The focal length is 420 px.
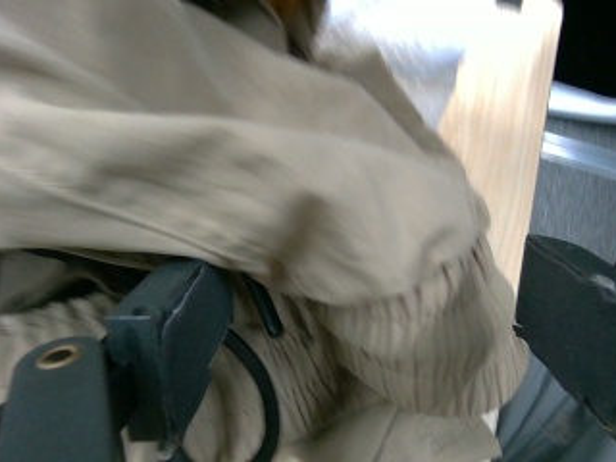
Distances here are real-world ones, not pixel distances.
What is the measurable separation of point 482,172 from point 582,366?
0.177 m

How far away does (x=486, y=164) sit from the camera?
235 millimetres

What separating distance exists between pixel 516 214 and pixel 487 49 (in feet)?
0.495

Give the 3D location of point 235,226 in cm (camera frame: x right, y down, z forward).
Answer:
(-1.5, -0.1, 9.0)

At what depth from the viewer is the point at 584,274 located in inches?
2.94

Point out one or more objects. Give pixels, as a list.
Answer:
- ribbed cuff (416, 355)

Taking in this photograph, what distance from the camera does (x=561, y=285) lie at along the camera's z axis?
79mm

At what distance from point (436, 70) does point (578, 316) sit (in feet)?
0.791

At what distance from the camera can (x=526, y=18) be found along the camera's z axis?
0.320 m

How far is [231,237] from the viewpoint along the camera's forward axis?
0.296 feet

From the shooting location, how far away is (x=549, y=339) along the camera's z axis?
0.082 metres

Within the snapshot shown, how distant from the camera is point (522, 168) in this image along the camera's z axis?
0.234 meters

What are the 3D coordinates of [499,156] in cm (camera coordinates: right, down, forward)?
(11.4, -4.4, 23.9)

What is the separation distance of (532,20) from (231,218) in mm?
344

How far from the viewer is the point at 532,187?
0.742ft
